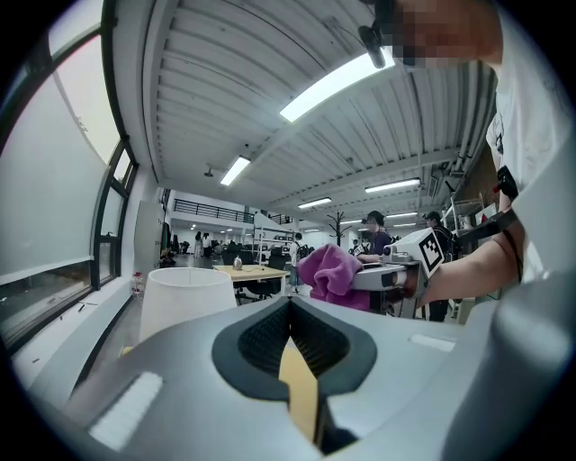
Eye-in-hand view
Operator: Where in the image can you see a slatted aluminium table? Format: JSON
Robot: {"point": null}
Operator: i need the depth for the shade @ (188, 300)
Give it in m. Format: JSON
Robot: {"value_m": 0.15}
